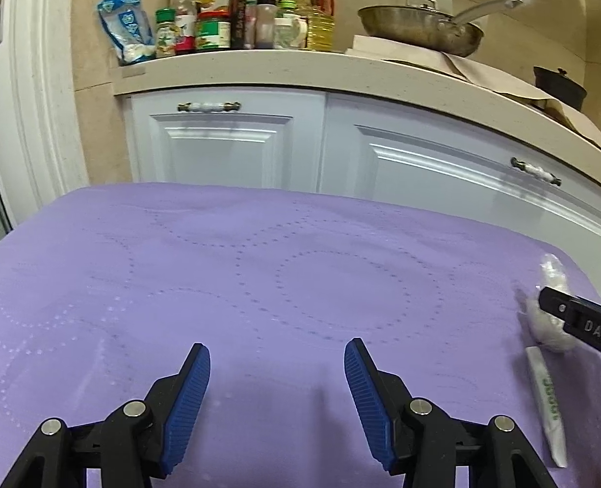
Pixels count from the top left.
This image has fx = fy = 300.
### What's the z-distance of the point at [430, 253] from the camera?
27.3 cm

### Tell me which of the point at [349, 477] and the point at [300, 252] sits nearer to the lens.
the point at [349, 477]

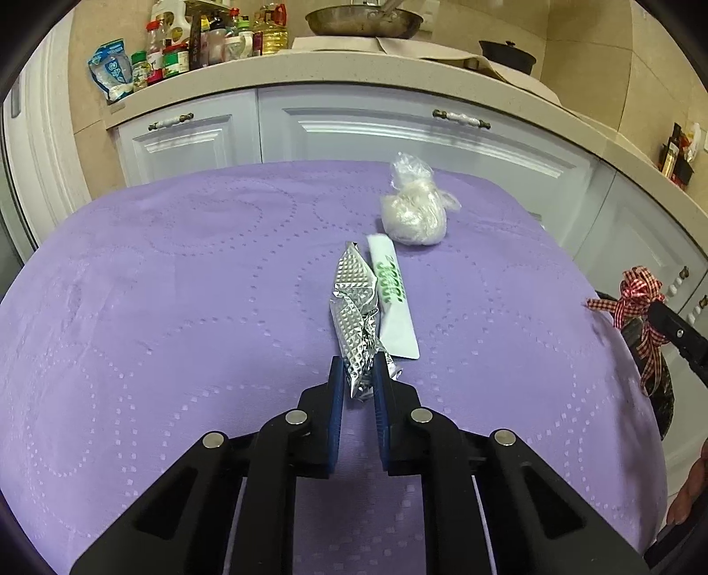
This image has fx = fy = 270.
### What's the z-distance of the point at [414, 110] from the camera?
41.5 cm

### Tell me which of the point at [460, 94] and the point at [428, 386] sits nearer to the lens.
the point at [428, 386]

